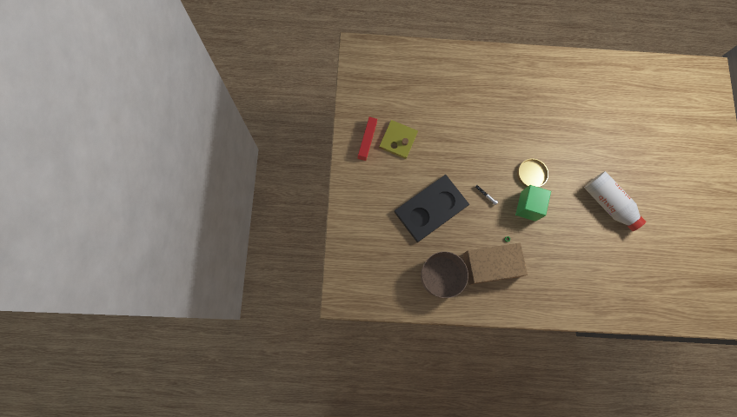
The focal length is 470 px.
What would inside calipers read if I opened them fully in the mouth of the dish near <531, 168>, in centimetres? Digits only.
5.6

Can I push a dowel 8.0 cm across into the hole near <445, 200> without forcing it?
No.

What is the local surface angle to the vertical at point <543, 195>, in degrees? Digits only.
90

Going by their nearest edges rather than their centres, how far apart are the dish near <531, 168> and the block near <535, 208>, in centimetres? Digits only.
1.2

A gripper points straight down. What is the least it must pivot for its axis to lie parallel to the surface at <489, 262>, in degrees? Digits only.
90

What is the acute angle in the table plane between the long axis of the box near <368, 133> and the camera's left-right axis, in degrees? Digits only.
75

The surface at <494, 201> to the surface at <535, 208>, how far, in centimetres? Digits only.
7.9

